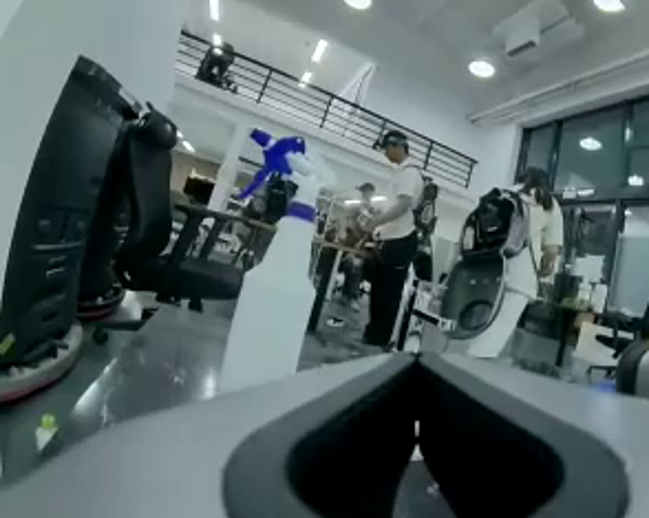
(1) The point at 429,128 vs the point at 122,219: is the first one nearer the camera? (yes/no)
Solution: No.
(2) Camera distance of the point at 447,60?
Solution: Approximately 5.63 meters.
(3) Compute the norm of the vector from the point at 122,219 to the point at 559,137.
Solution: Approximately 6.68 meters.
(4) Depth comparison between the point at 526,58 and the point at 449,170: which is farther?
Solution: The point at 449,170.
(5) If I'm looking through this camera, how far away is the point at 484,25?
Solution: Approximately 4.43 meters.
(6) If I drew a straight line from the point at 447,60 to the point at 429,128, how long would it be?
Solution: Approximately 1.50 meters.
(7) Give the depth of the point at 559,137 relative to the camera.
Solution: Approximately 4.95 meters.
